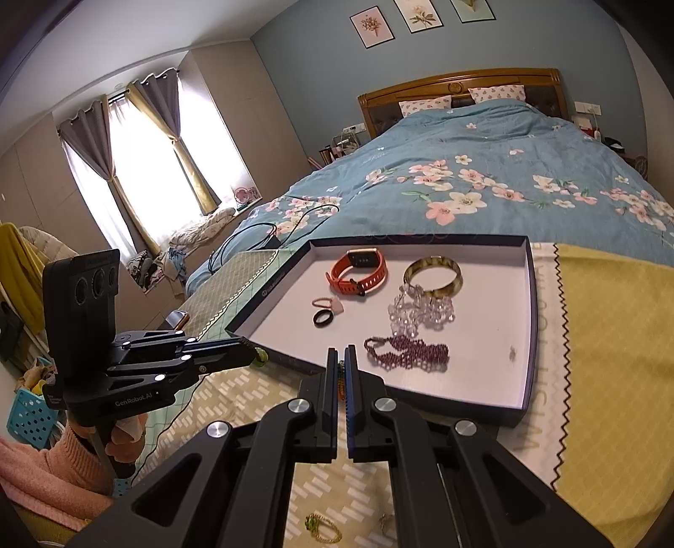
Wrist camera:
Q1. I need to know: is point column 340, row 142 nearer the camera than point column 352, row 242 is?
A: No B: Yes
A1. A

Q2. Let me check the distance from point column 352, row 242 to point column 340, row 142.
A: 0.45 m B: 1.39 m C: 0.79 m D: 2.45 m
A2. D

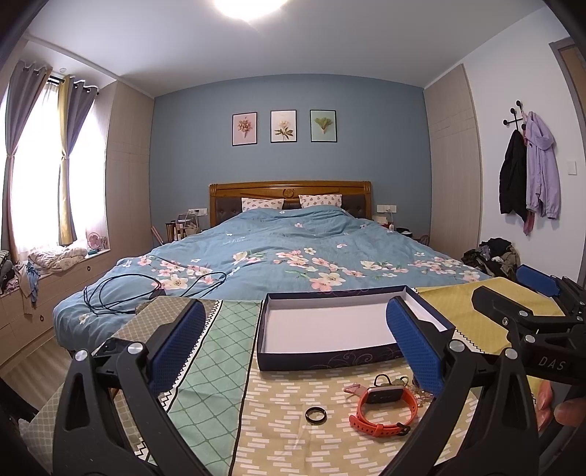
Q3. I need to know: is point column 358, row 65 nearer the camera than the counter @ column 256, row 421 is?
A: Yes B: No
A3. B

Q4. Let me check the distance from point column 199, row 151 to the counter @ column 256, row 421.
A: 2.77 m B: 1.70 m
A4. A

